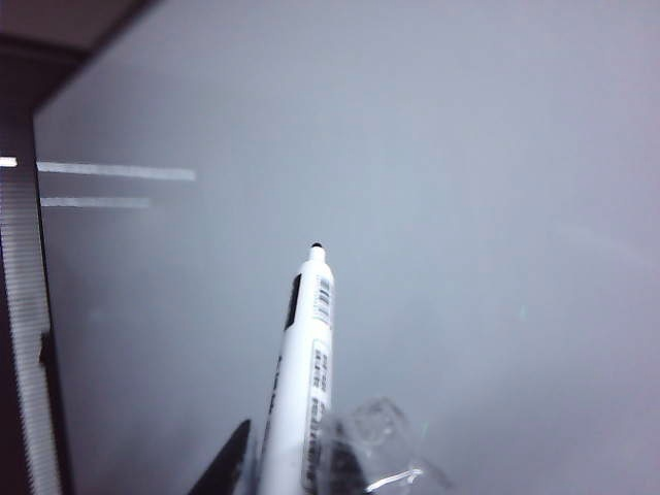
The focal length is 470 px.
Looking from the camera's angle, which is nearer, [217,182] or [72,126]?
[217,182]

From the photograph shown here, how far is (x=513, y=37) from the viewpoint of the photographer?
279 millimetres

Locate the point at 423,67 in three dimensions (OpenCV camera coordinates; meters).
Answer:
(0.060, -0.122, 0.321)

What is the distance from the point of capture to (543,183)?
26.8 centimetres

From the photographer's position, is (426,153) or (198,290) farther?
(198,290)

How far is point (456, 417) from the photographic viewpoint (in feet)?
0.977

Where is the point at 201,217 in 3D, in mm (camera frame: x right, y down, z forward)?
(-148, -32, 516)

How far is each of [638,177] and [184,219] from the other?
44.5 cm

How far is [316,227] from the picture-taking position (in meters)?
0.396

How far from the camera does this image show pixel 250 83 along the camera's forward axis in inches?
17.74

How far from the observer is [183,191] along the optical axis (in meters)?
0.539

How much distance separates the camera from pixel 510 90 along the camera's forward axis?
281 millimetres

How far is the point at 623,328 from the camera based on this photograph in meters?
0.240

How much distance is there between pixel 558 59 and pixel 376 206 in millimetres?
149

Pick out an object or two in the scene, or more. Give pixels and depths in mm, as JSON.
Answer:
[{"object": "marker pen", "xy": [301, 382], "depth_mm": 118}, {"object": "whiteboard", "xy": [432, 185], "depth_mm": 318}]

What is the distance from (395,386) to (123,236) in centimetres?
47.4

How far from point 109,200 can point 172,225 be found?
179 mm

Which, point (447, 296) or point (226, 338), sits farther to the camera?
point (226, 338)
